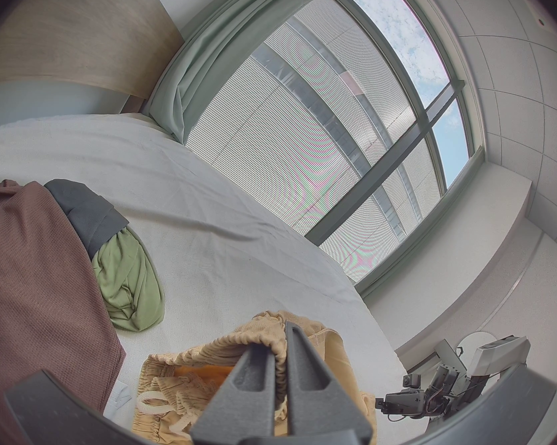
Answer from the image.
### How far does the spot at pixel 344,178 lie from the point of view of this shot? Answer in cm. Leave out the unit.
142.3

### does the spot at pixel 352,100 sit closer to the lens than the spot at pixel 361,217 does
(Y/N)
Y.

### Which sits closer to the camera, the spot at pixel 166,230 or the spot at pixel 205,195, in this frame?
spot at pixel 166,230

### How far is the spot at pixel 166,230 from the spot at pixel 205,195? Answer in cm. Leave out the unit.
30.6

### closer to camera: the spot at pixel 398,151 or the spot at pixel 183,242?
spot at pixel 183,242

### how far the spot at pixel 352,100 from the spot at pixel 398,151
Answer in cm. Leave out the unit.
61.5

